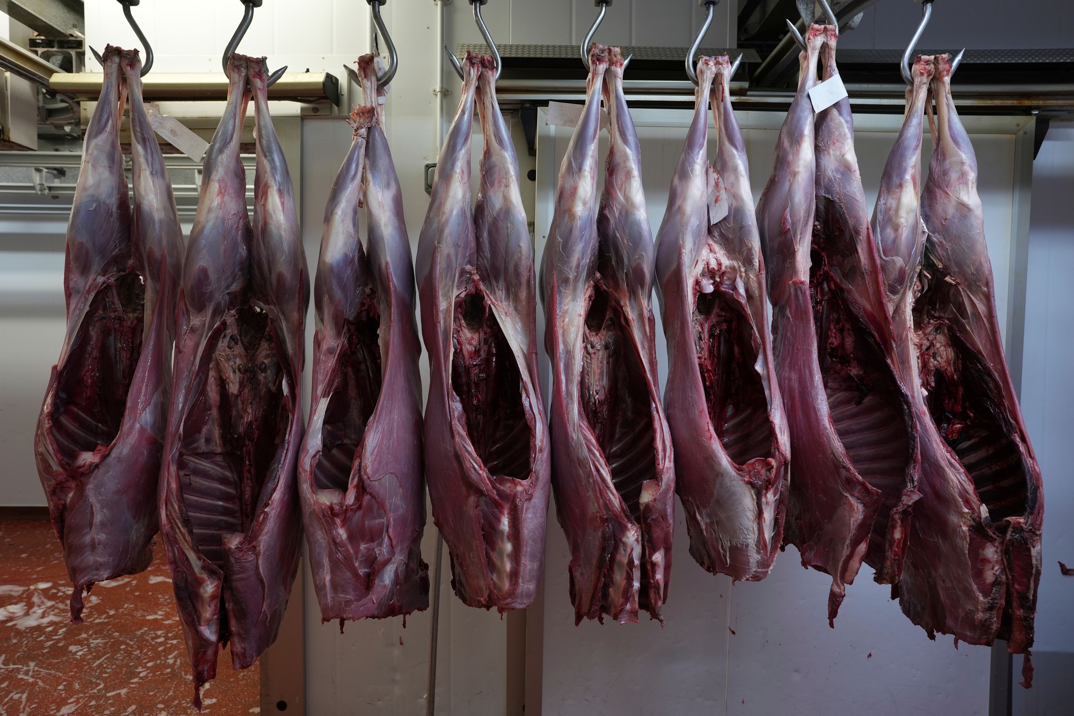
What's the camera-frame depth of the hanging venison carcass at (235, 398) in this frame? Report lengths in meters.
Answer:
1.585 m.
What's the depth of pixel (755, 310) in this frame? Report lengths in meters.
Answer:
1.478 m.
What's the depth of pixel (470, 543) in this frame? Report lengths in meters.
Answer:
1.428 m.
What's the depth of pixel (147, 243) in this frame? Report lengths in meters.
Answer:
1.516 m.
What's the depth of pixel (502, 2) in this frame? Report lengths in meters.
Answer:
2.320 m.
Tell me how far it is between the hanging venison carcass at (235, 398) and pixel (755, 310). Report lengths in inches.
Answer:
45.5 in.
